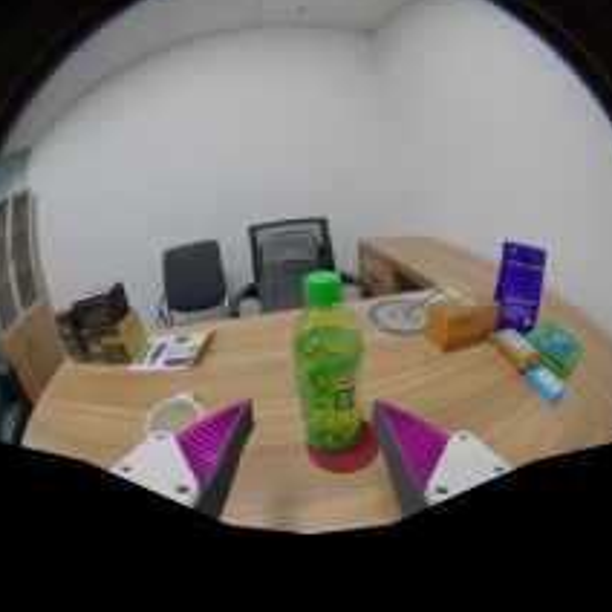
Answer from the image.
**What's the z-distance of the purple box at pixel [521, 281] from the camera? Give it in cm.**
37.5 cm

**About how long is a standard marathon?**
About 42.2 kilometres

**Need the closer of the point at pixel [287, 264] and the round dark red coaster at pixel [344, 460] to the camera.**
the round dark red coaster

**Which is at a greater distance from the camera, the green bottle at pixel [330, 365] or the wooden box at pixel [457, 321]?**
the wooden box

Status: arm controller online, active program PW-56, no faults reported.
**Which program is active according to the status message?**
PW-56

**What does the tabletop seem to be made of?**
Wood or wood laminate

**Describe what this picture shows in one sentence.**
A gripper is facing a drink on a table in an office, with a cup, boxes and packets around it and chairs behind.

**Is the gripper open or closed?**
It is open.

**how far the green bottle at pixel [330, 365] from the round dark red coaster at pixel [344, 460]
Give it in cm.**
14.1 cm

